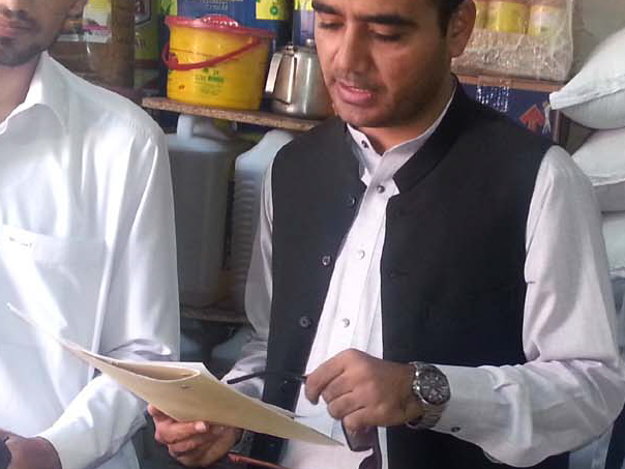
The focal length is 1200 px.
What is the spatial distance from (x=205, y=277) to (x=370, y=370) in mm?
1481

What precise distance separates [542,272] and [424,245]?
6.3 inches

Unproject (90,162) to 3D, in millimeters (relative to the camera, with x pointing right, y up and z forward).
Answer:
(-288, 93, 1641)

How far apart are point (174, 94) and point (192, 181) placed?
8.0 inches

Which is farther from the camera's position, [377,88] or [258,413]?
[377,88]

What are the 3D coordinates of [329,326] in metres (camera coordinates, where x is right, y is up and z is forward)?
(0.02, -0.13, 1.64)

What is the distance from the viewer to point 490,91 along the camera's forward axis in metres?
2.56

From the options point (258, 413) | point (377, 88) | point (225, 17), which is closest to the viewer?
point (258, 413)

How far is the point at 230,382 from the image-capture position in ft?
5.75

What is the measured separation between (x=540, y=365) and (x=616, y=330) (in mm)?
315

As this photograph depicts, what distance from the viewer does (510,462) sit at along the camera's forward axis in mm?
1447

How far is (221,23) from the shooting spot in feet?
8.87

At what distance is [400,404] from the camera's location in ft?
4.36

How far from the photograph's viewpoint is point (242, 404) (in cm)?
107

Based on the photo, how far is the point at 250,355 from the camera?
179cm

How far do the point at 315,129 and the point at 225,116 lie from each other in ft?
3.41

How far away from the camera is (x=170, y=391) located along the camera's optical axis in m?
1.08

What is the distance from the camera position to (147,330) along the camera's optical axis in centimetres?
162

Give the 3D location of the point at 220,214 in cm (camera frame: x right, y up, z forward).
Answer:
(-20, 4, 279)

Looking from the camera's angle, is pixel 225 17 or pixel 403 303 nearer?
pixel 403 303

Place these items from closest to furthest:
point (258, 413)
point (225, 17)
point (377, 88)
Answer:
point (258, 413)
point (377, 88)
point (225, 17)

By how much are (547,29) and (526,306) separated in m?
1.10

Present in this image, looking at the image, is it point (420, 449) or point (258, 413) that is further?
point (420, 449)
